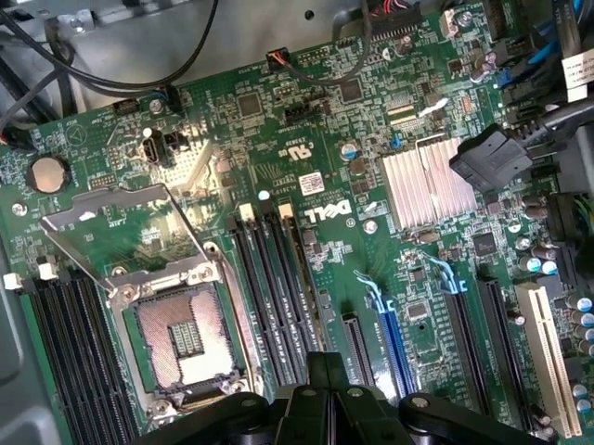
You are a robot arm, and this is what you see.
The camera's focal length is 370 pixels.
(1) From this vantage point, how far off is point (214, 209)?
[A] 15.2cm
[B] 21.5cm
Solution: [B] 21.5cm
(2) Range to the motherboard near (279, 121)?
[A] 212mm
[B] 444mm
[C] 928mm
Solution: [A] 212mm
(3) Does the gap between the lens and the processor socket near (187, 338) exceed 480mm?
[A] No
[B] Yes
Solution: [A] No
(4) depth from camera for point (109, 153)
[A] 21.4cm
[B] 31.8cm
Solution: [A] 21.4cm
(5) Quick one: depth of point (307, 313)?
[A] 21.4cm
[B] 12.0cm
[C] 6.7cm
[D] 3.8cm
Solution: [A] 21.4cm
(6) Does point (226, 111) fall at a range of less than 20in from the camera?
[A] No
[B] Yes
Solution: [B] Yes
